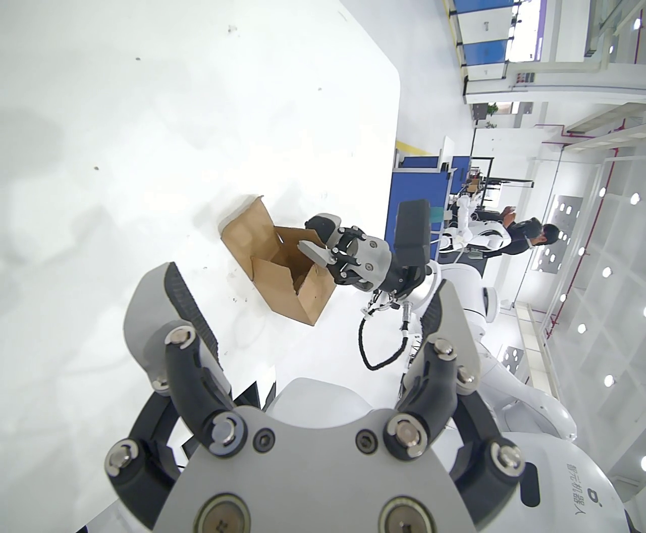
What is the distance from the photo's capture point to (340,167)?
1.586 feet

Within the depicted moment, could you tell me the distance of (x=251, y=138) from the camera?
28.7cm

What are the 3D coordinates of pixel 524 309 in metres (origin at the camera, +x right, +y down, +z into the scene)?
(5.313, 0.936, 5.854)

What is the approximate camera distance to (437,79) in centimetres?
353.2

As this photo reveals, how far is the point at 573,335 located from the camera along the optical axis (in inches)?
202.09

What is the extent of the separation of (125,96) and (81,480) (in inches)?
13.39

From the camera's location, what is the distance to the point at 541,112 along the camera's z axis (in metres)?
4.849

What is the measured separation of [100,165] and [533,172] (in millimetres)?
7425

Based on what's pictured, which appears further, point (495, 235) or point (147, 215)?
point (495, 235)

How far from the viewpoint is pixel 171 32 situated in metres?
0.189

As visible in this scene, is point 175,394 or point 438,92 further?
point 438,92

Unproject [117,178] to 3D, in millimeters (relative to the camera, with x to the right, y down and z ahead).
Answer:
(-158, -75, 185)

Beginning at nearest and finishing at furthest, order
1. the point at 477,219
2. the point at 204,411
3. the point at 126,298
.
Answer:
1. the point at 204,411
2. the point at 126,298
3. the point at 477,219

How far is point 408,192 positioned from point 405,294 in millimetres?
1081

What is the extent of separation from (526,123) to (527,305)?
428.7 cm

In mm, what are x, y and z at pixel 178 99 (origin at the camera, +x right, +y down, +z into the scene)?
(-123, -157, 210)

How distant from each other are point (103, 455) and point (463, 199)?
2.618 metres

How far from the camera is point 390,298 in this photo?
0.336 metres

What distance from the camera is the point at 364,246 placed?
1.067 ft

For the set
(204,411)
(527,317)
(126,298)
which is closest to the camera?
(204,411)

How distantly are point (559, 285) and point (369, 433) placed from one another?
25.415 ft

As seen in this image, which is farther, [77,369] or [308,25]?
[308,25]

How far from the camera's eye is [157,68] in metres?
0.189
